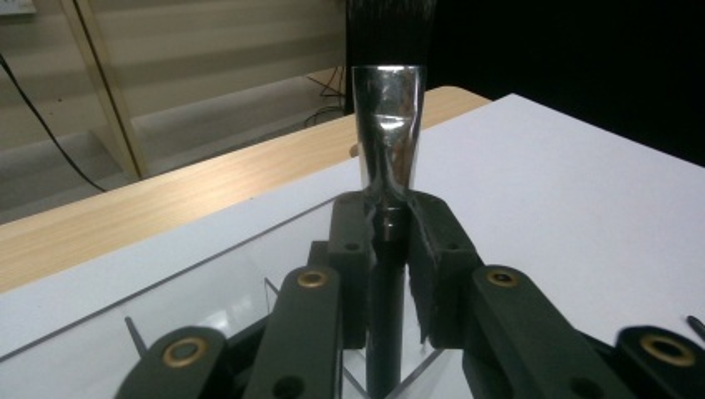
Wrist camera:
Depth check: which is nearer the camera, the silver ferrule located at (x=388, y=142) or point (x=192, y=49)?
the silver ferrule located at (x=388, y=142)

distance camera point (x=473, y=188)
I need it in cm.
31.7 centimetres

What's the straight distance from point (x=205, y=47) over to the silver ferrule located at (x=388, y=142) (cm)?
139.3 centimetres

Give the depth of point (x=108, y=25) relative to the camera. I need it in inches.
41.1 inches

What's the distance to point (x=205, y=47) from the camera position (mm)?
1260 millimetres

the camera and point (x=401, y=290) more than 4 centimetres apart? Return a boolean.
true

